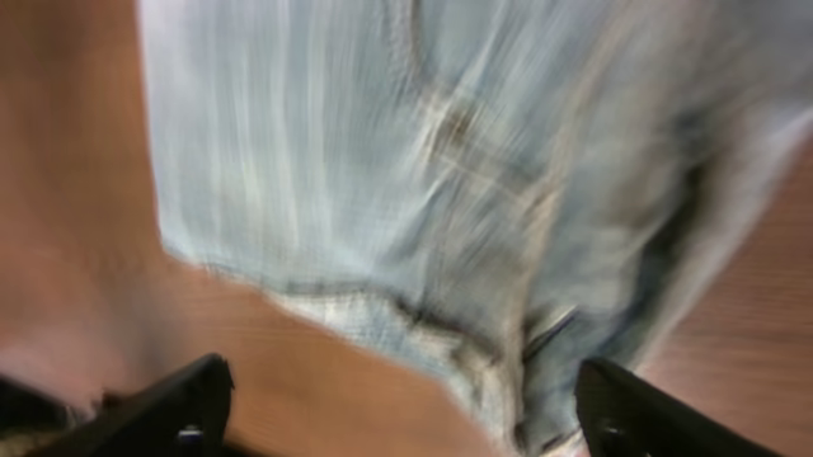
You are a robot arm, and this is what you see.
the denim at (475, 172) left-right relation to gripper ... right
axial distance tip to the denim at (475, 172) ... 12.2 cm
